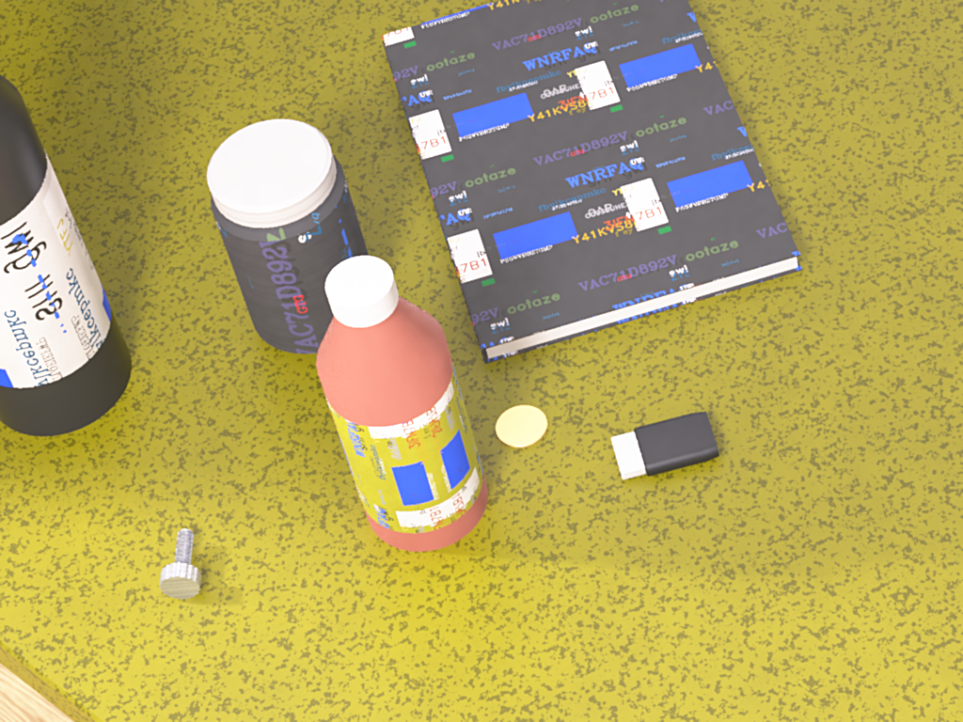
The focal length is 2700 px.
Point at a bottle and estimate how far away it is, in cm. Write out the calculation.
Pixel: (399, 411)
Edges: (335, 423), (458, 382)
Span in the image = sqrt((458 - 335)^2 + (423 - 382)^2) = 130 px
Physical span: about 5.9 cm
Distance from the camera = focal length * physical span / span in the image = 2700 * 5.9 / 130 = 122.5 cm
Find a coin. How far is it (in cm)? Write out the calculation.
Pixel: (521, 427)
Edges: (496, 426), (546, 426)
Span in the image = 546 - 496 = 50 px
Physical span: about 2.5 cm
Distance from the camera = focal length * physical span / span in the image = 2700 * 2.5 / 50 = 135.0 cm
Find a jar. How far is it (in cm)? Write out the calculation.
Pixel: (284, 227)
Edges: (229, 257), (355, 213)
Span in the image = sqrt((355 - 229)^2 + (257 - 213)^2) = 133 px
Physical span: about 6.6 cm
Distance from the camera = focal length * physical span / span in the image = 2700 * 6.6 / 133 = 134.0 cm
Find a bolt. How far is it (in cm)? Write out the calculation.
Pixel: (181, 571)
Edges: (180, 530), (180, 598)
Span in the image = 598 - 530 = 68 px
Physical span: about 3.4 cm
Distance from the camera = focal length * physical span / span in the image = 2700 * 3.4 / 68 = 135.0 cm
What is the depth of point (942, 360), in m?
1.304
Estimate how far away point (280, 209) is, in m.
1.291
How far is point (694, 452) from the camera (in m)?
1.283
